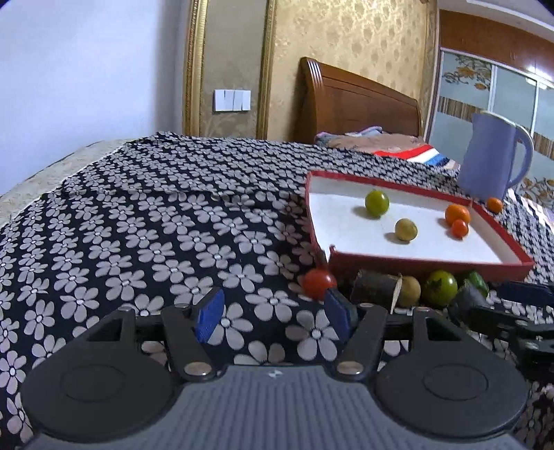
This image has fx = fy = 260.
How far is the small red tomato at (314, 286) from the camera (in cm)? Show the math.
Physical size: about 2.5 cm
Endpoints: (306, 295), (328, 272)
Size in pixels = sqrt((328 - 306)^2 + (295 - 272)^2) = 32 px
Depth = focal length * physical size / size in pixels = 260 * 2.5 / 32 = 20.3 cm
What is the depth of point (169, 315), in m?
0.088
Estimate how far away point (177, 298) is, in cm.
18.1
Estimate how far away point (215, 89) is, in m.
0.894
